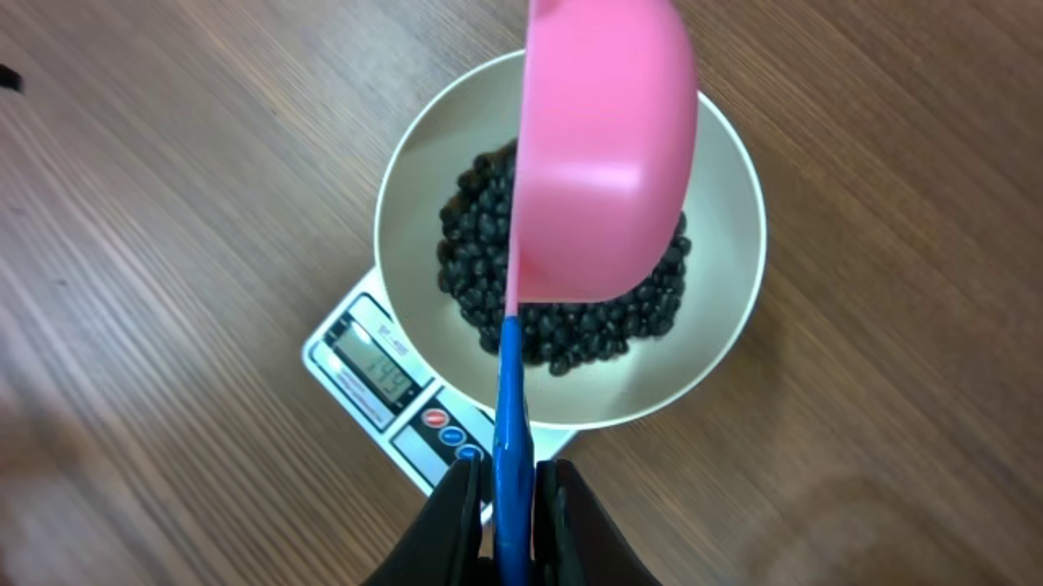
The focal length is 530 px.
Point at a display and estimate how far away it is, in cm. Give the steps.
Location: (385, 376)
Endpoints: (344, 332), (402, 394)
Apparent size = sqrt((402 - 344)^2 + (394 - 332)^2) = 85 px
True size ≈ 5.1 cm
Distance from the camera = focal length * true size / apparent size = 530 * 5.1 / 85 = 31.8 cm
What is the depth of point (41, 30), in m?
0.373
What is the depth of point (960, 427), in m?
0.302
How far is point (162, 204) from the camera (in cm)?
35.6
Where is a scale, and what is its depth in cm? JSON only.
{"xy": [429, 428], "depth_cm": 31.0}
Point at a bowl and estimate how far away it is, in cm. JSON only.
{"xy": [610, 391], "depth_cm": 25.3}
